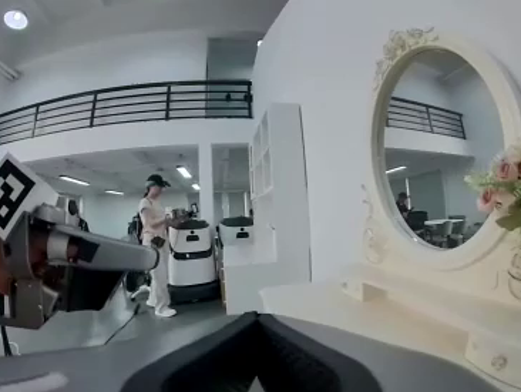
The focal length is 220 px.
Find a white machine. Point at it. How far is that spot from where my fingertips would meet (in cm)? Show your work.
Where the fingertips would meet: pixel (244, 310), depth: about 10.7 cm
White machine: pixel (192, 262), depth: about 242.6 cm
Ahead = object depth - fingertip depth = 242.6 - 10.7 = 231.9 cm
Right of the fingertips: about -75.2 cm
Down from the fingertips: about 58.3 cm
Straight-line distance = sqrt(ahead^2 + right^2 + down^2) = sqrt(231.9^2 + (-75.2)^2 + 58.3^2) = 250.7 cm
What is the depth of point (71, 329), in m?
1.591
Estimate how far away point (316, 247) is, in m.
1.314
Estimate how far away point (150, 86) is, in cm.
296.9
